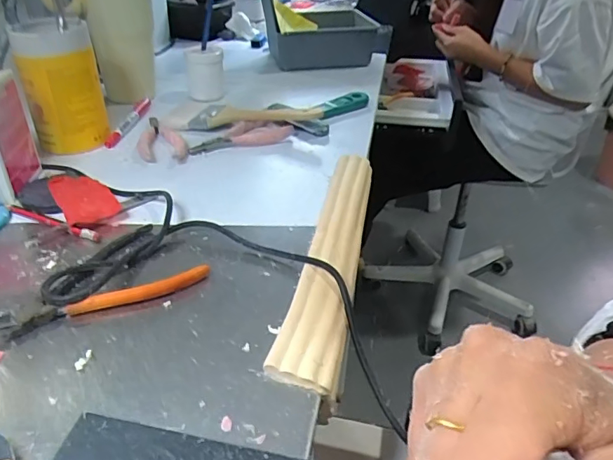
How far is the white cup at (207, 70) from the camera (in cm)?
72.2
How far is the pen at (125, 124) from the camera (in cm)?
63.7
